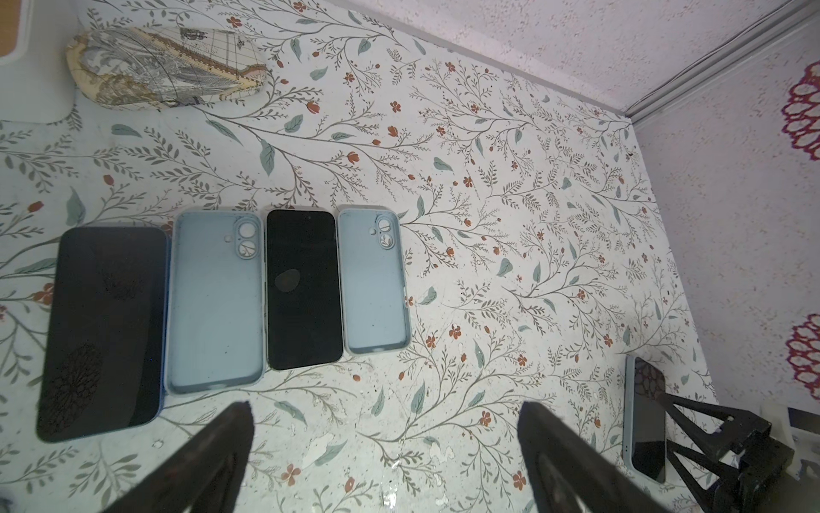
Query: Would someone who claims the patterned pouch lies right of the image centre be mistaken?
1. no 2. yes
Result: 2.
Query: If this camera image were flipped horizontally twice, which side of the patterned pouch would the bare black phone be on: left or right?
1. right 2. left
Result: 1.
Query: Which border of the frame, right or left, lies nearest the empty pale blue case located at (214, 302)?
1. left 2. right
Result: 1.
